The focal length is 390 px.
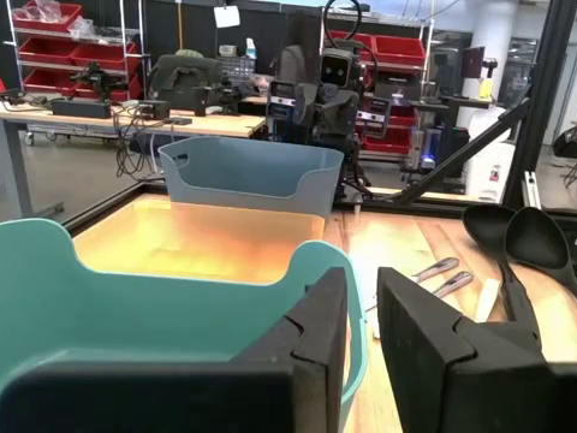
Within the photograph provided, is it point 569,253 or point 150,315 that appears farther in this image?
point 569,253

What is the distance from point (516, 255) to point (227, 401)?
0.633 meters

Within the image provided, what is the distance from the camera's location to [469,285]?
1.630 ft

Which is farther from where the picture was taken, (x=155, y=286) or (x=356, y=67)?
(x=356, y=67)

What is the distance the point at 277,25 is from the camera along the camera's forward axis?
3.828 m

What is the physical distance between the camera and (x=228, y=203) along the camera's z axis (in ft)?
1.788

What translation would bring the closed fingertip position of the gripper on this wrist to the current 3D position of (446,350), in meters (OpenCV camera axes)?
(0.004, 0.001, -0.049)

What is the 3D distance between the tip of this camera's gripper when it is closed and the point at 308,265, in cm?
21.6

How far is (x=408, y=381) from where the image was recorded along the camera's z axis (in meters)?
0.075

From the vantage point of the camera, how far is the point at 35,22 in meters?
3.856

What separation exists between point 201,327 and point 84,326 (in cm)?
9.4

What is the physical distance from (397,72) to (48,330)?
3823mm

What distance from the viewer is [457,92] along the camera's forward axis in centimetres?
360.2

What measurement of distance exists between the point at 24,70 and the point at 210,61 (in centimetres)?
229.0

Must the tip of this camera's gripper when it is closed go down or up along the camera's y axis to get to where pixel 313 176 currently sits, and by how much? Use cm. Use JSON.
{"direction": "up", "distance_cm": 7.5}

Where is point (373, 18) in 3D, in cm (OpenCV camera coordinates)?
(83.5, -194.2, 374.7)

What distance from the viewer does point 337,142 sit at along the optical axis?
691mm

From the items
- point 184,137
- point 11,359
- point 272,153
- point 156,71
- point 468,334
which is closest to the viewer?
point 468,334

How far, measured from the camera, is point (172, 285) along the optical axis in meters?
0.352

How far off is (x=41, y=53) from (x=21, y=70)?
0.247 m

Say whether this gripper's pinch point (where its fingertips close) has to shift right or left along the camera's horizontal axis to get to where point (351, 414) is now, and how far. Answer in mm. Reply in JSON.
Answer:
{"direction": "right", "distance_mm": 28}

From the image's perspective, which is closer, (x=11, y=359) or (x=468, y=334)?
(x=468, y=334)

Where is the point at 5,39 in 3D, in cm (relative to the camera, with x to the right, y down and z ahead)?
(-267.7, -168.8, 397.7)

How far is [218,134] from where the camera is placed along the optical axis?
6.674ft

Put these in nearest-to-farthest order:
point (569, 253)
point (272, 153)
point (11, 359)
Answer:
point (11, 359) → point (569, 253) → point (272, 153)

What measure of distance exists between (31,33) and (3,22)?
1.005 ft

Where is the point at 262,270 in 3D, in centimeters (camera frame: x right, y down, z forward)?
(-3.2, 7.0, 51.6)
